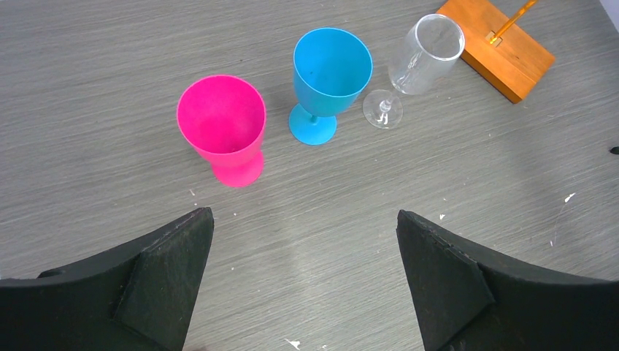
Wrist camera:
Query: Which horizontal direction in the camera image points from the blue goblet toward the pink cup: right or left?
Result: left
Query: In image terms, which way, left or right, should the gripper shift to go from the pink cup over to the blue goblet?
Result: right
